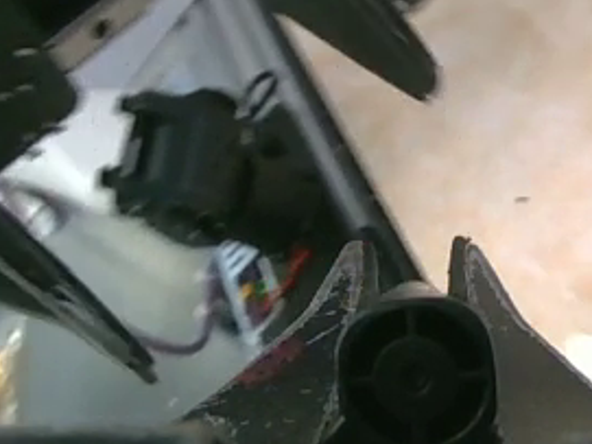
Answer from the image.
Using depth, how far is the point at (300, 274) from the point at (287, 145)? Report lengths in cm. That's roughly 10.6 cm.
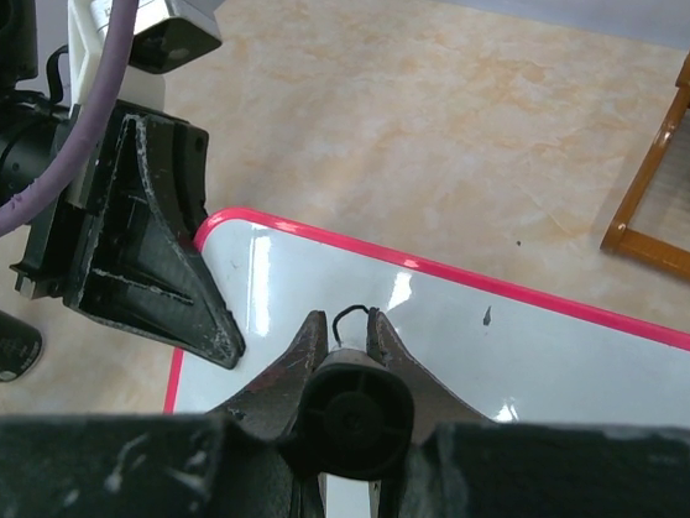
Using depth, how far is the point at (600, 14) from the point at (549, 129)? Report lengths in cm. That's roughly 16.7 cm.
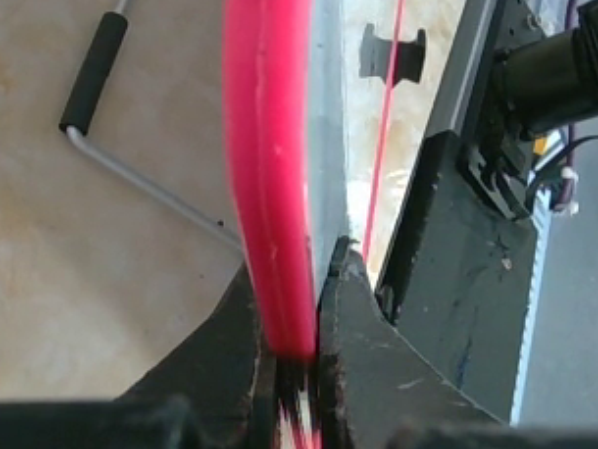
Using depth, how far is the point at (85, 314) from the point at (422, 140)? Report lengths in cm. That's roughly 26.5 cm.
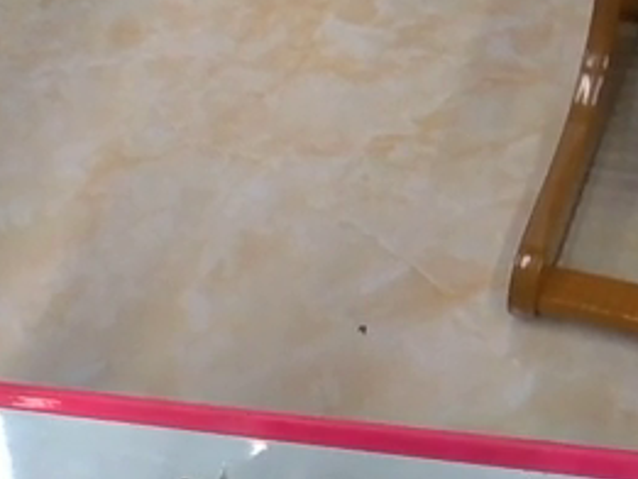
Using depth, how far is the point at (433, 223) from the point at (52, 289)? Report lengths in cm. That's roughly 19.3 cm.
